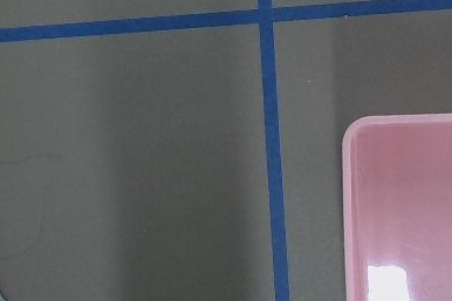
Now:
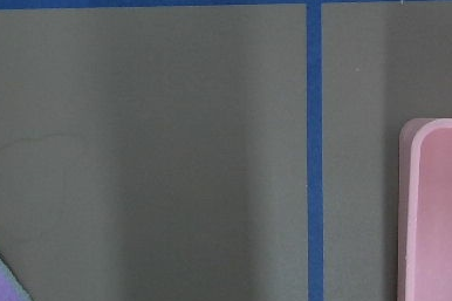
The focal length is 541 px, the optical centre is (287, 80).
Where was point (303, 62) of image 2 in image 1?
[259, 77]
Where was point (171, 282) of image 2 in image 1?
[146, 290]
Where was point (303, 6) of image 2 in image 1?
[256, 25]
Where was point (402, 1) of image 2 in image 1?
[346, 16]
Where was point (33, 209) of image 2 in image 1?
[15, 227]
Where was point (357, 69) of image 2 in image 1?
[309, 81]
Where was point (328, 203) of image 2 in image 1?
[289, 207]
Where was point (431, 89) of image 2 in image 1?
[378, 95]
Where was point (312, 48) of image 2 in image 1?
[266, 64]
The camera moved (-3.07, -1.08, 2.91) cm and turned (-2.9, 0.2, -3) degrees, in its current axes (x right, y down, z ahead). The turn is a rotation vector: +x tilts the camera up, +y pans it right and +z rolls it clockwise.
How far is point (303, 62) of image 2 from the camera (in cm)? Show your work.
Match in image 1: (259, 77)
Lens distortion: small
Corrected for the turn = (259, 77) rotated by (2.9, -0.2, 3) degrees = (258, 48)
Shift in x = 258 - 303 = -45 px
Pixels from centre = 258 - 287 = -29 px
Depth = (focal length · move right - pixels from centre · move ahead) / shift = (541 · (-3.07) - (-29) · 2.91) / (-45) = (-1660.87 - (-84.39)) / (-45) = -1576.48 / (-45) = 35.0 cm
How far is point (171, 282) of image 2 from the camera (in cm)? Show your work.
Match in image 1: (146, 290)
Lens distortion: small
Corrected for the turn = (146, 290) rotated by (2.9, -0.2, 3) degrees = (137, 252)
Shift in x = 137 - 171 = -34 px
Pixels from centre = 137 - 287 = -150 px
Depth = (focal length · move right - pixels from centre · move ahead) / shift = (541 · (-3.07) - (-150) · 2.91) / (-34) = (-1660.87 - (-436.5)) / (-34) = -1224.37 / (-34) = 36.0 cm
